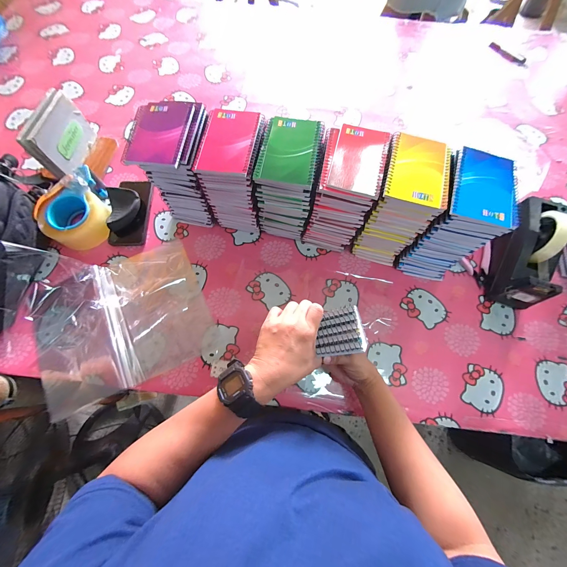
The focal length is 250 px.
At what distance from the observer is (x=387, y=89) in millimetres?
727

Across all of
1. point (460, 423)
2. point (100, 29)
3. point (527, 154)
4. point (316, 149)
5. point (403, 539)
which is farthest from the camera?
point (100, 29)

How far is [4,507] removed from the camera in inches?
19.70

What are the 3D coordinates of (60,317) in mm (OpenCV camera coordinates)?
(-420, 65, 468)

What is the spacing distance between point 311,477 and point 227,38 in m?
1.14

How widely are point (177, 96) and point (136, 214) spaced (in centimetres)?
39.6

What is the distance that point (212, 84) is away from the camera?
2.346 ft

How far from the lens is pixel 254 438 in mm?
297

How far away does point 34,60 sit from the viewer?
72.8 cm

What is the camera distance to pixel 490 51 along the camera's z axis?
77.1 cm

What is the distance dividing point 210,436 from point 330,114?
0.78 m

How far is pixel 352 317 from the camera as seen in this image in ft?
1.06

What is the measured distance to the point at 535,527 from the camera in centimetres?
107.8

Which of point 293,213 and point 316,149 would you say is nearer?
point 316,149

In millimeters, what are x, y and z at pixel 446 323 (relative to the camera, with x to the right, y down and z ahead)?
(329, 81, 503)

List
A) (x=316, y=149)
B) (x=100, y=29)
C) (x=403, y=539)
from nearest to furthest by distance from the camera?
(x=403, y=539) → (x=316, y=149) → (x=100, y=29)

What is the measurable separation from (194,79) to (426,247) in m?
0.78

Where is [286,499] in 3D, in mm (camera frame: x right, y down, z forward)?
(2, 172, 198)

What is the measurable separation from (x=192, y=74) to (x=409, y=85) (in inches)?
24.93

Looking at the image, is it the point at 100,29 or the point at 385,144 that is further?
the point at 100,29

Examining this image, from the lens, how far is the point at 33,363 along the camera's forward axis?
0.46 metres

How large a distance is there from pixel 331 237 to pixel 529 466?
48.01 inches

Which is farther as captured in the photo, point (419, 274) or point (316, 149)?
point (419, 274)
